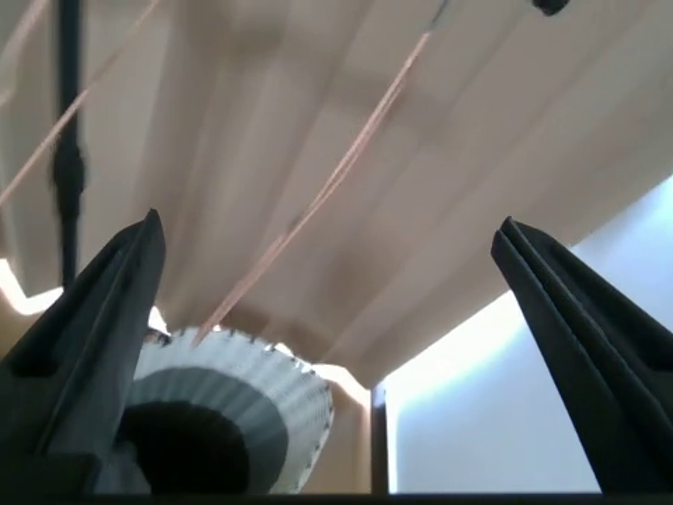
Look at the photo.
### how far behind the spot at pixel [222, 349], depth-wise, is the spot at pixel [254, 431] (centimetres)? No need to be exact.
15 cm.

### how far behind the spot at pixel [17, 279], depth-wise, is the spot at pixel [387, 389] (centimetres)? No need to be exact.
27 cm.

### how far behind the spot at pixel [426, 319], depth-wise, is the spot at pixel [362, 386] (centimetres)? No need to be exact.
24 cm.

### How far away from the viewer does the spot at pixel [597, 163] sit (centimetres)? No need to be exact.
74 cm.

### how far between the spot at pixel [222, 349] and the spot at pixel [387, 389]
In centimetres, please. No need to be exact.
62 cm.

